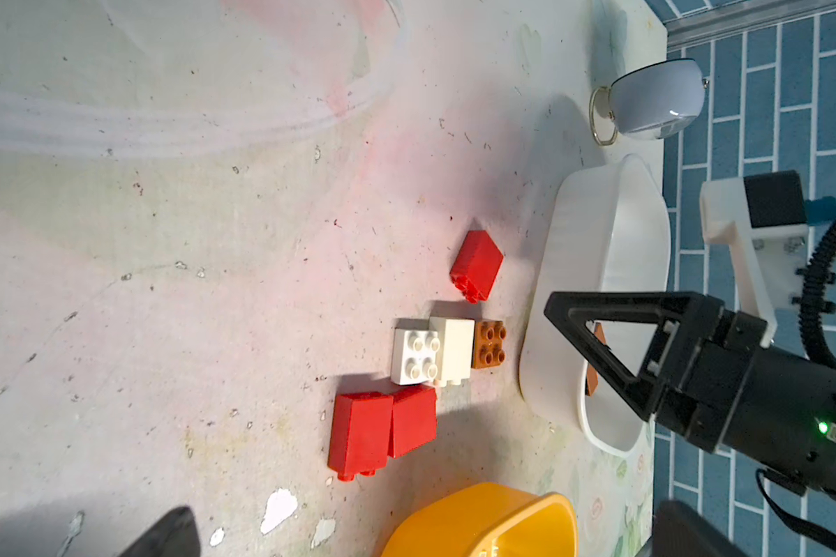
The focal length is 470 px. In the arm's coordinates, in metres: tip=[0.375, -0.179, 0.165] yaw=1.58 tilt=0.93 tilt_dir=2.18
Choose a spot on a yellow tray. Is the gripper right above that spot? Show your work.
Yellow tray: pixel (509, 555)
Spot straight below the gripper: (143, 385)
Offset right in the image ≈ 0.258 m
Offset up in the image ≈ -0.175 m
Image right, in the arm's axes = (cos(yaw), sin(yaw)) = (cos(1.58), sin(1.58)) = (-0.009, 1.000)
Image up, in the arm's axes = (-sin(yaw), cos(yaw)) = (-1.000, -0.009)
Move = offset right × image right + offset up × image up = 0.258 × (-0.009, 1.000) + (-0.175) × (-1.000, -0.009) = (0.173, 0.260) m
New position = tip + move = (0.375, -0.179) + (0.173, 0.260) = (0.548, 0.081) m
Length of the move = √(0.173² + 0.260²) = 0.312 m
Lined up (within 0.02 m)? 0.312 ≥ 0.02, so no
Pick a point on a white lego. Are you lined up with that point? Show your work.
White lego: pixel (416, 344)
Spot straight below the gripper: (143, 385)
Offset right in the image ≈ 0.152 m
Offset up in the image ≈ -0.003 m
Image right, in the arm's axes = (cos(yaw), sin(yaw)) = (cos(1.58), sin(1.58)) = (-0.009, 1.000)
Image up, in the arm's axes = (-sin(yaw), cos(yaw)) = (-1.000, -0.009)
Move = offset right × image right + offset up × image up = 0.152 × (-0.009, 1.000) + (-0.003) × (-1.000, -0.009) = (0.002, 0.152) m
New position = tip + move = (0.375, -0.179) + (0.002, 0.152) = (0.377, -0.027) m
Length of the move = √(0.002² + 0.152²) = 0.152 m
Lined up (within 0.02 m)? 0.152 ≥ 0.02, so no
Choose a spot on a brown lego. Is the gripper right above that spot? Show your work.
Brown lego: pixel (490, 332)
Spot straight below the gripper: (143, 385)
Offset right in the image ≈ 0.221 m
Offset up in the image ≈ -0.004 m
Image right, in the arm's axes = (cos(yaw), sin(yaw)) = (cos(1.58), sin(1.58)) = (-0.009, 1.000)
Image up, in the arm's axes = (-sin(yaw), cos(yaw)) = (-1.000, -0.009)
Move = offset right × image right + offset up × image up = 0.221 × (-0.009, 1.000) + (-0.004) × (-1.000, -0.009) = (0.002, 0.221) m
New position = tip + move = (0.375, -0.179) + (0.002, 0.221) = (0.377, 0.042) m
Length of the move = √(0.002² + 0.221²) = 0.221 m
Lined up (within 0.02 m)? 0.221 ≥ 0.02, so no
